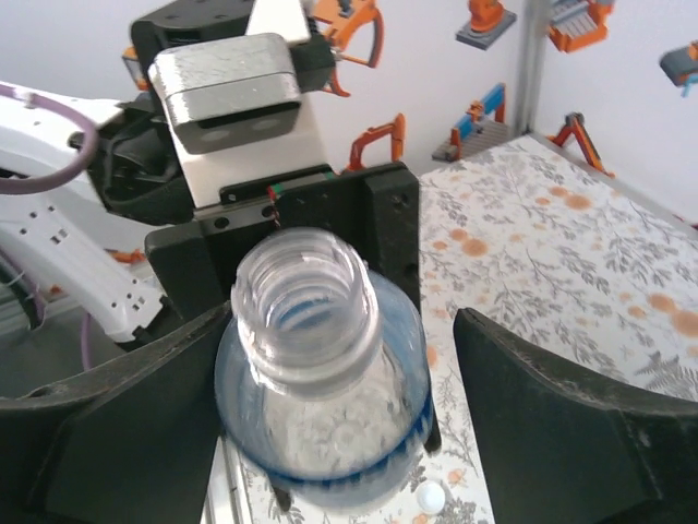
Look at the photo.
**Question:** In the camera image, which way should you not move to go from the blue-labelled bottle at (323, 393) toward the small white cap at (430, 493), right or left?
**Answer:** Left

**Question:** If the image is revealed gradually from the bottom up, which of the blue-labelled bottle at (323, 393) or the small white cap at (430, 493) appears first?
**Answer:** The small white cap

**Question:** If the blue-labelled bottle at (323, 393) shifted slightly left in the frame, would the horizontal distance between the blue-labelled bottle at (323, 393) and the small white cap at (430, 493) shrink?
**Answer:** No

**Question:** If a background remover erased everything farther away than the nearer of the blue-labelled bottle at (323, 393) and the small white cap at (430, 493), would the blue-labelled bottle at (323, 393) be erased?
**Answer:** No

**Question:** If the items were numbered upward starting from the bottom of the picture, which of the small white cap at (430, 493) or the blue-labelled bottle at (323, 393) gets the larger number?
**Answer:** The blue-labelled bottle

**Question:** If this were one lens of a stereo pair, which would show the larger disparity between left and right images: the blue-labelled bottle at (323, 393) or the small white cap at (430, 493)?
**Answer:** The blue-labelled bottle

